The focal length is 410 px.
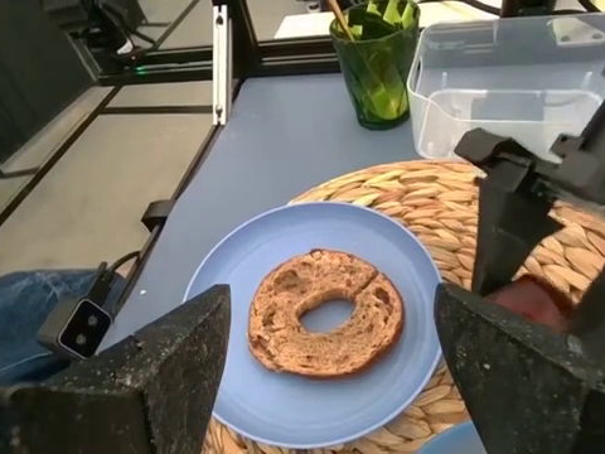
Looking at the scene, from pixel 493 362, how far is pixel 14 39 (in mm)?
2759

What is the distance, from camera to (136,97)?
2363 millimetres

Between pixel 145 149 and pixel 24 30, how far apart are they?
1.03 meters

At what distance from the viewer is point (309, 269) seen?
321mm

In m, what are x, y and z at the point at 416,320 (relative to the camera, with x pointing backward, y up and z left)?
(-0.288, -0.066, -0.080)

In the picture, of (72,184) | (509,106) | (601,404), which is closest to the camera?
(601,404)

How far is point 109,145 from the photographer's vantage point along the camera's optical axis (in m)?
2.06

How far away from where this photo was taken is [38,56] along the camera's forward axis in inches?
87.77

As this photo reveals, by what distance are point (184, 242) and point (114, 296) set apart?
84mm

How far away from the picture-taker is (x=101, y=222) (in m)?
1.66

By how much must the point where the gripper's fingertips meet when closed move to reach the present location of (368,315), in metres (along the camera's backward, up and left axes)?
(-0.180, -0.043, -0.039)

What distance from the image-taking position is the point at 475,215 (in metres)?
0.36

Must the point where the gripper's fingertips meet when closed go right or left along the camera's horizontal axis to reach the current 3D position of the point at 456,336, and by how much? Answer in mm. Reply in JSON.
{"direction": "right", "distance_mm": 28}

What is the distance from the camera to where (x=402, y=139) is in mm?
447

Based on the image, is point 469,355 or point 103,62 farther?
point 103,62

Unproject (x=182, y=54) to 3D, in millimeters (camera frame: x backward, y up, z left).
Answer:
(-658, 280, 197)

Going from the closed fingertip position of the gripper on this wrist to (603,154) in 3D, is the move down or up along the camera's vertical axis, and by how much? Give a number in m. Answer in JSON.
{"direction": "up", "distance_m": 0.051}

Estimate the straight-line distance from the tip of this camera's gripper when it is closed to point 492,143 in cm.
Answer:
17.8

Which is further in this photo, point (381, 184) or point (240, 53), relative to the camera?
point (240, 53)

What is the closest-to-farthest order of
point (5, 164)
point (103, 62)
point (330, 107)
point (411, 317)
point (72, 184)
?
point (411, 317) → point (330, 107) → point (103, 62) → point (72, 184) → point (5, 164)

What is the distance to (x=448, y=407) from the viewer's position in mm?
264

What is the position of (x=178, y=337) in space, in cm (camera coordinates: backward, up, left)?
(-7.2, -2.0, 2.2)

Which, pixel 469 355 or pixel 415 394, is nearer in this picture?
pixel 469 355

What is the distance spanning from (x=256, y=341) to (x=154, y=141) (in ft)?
6.30

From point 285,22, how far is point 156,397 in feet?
2.38

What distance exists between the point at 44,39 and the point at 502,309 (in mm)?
2861

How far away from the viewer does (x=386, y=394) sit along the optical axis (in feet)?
0.85
